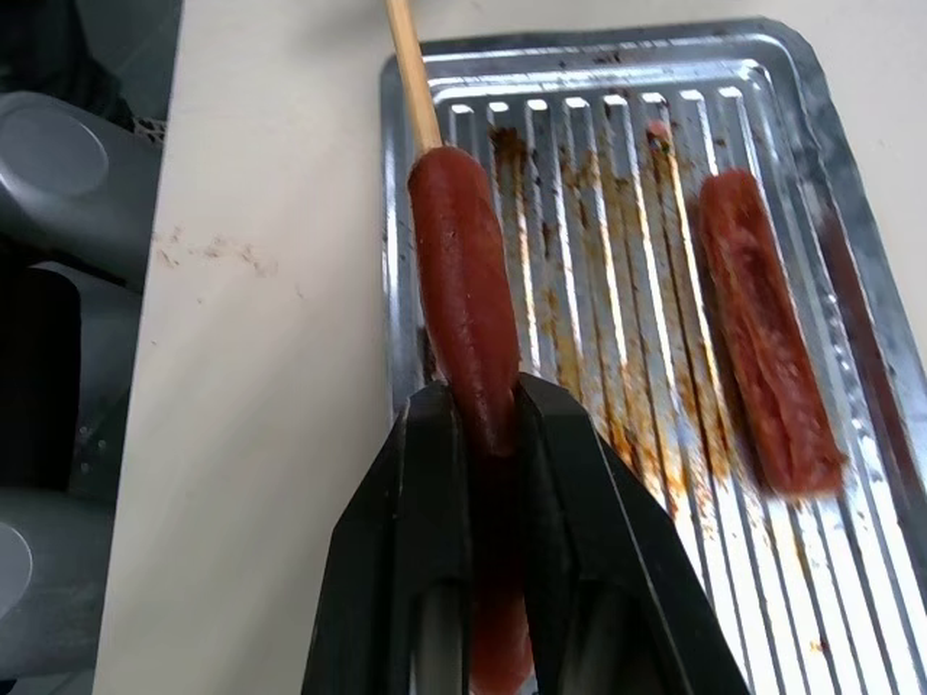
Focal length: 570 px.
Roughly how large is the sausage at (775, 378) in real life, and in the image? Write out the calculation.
True size: about 9.4 cm
Edges: (712, 177), (812, 494)
Size in the image = sqrt((812 - 712)^2 + (494 - 177)^2) = 332 px
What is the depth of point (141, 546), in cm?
15.4
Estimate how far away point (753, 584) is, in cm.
14.9
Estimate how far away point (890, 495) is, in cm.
15.1
